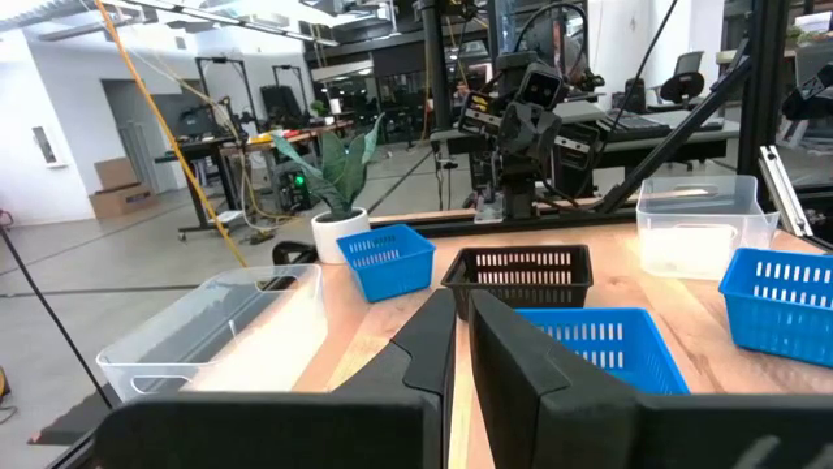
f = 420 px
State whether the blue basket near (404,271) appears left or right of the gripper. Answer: Left, I think.
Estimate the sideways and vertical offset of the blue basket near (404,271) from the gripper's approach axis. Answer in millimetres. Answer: The sideways and vertical offset from the gripper's axis to the blue basket near (404,271) is 32 millimetres to the left and 171 millimetres down.
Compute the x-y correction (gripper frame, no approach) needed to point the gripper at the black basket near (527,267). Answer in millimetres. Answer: Move 122 millimetres to the right and 156 millimetres down.
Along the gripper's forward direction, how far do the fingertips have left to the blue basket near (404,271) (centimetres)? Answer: Approx. 40.3 centimetres.
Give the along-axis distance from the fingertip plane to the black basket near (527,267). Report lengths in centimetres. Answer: 38.2 centimetres more.
